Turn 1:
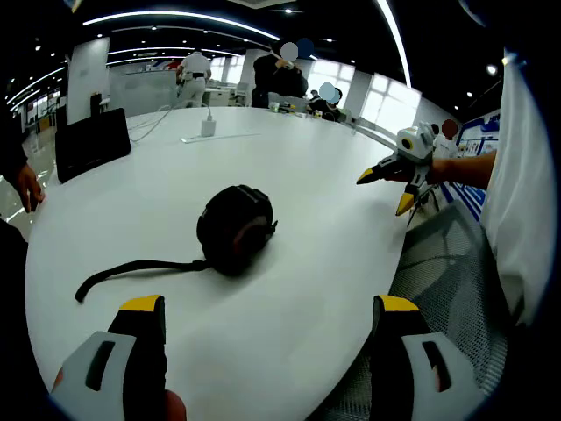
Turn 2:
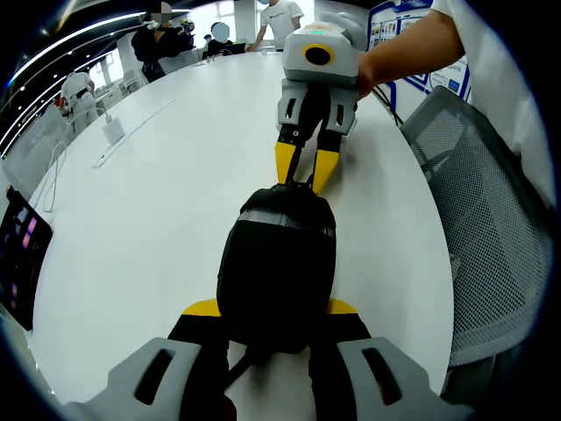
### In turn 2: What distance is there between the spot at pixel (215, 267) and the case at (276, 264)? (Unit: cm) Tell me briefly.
~9.6 cm

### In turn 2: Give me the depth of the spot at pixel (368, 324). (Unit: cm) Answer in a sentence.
It's 11.2 cm away.

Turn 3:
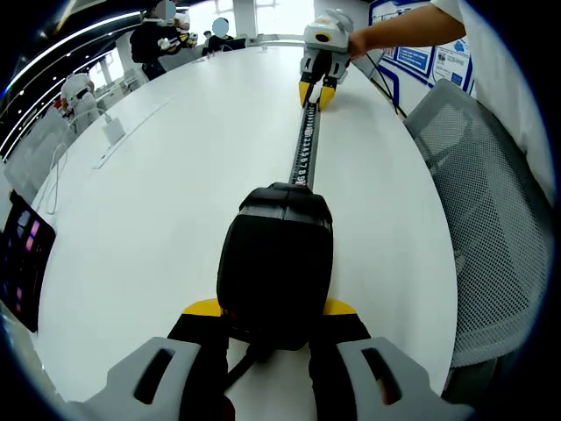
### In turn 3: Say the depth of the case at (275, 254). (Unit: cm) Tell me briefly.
Roughly 5.8 cm.

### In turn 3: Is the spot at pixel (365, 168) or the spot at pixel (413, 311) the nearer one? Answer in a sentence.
The nearer one is the spot at pixel (413, 311).

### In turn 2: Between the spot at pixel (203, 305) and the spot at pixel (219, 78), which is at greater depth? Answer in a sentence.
The spot at pixel (219, 78) is farther.

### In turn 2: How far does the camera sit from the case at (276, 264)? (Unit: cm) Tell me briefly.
Somewhere near 6.3 cm.

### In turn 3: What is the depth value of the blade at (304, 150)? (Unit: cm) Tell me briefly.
20.4 cm.

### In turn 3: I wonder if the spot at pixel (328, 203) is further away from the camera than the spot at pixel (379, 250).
Yes

